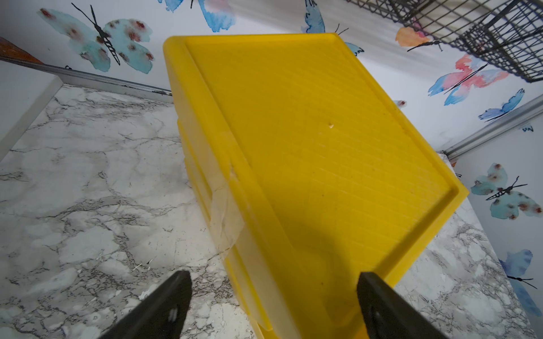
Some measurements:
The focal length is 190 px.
Measured along the approach axis, the fingertips are short of the marble at x=102, y=224 by 14.1 cm.
For the fingers to line up with the marble at x=102, y=224, the hand should shift 23.6 cm left.
